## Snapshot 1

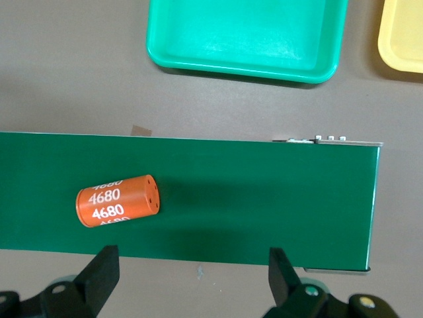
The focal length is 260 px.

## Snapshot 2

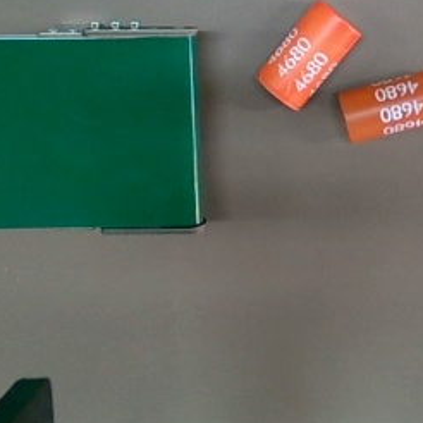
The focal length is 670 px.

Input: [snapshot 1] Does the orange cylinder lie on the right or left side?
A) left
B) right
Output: A
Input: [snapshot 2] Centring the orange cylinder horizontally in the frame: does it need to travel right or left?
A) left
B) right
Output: A
